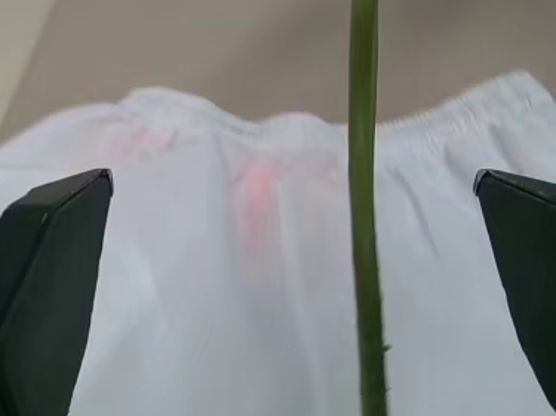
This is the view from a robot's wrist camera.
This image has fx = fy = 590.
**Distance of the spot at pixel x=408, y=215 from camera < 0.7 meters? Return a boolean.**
true

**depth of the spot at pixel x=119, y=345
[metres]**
0.239 meters

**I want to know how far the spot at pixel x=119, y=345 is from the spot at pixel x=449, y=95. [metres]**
0.245 meters

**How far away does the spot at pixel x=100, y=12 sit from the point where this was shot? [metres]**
0.404 meters

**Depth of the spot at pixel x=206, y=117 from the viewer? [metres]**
0.308 meters

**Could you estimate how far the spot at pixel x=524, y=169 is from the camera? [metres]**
0.301 meters

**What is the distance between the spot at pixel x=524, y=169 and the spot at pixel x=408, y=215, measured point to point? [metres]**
0.067 meters

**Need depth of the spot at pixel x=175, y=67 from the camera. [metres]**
0.369 meters

